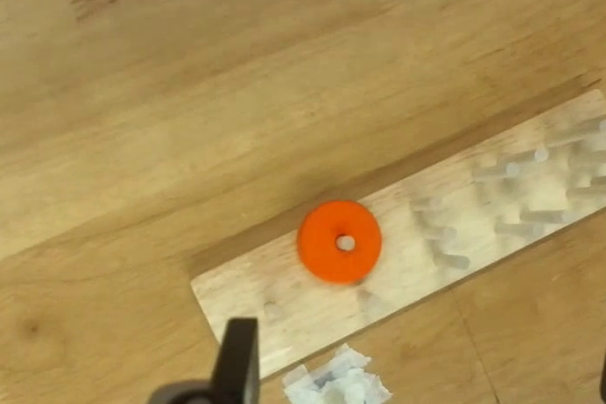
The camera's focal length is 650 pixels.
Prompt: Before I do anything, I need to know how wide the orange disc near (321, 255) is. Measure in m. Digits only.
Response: 0.039

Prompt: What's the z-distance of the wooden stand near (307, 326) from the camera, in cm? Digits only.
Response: 29.1

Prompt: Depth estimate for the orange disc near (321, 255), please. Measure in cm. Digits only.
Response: 28.6

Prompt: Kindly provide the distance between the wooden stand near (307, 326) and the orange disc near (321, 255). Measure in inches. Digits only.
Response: 1.3

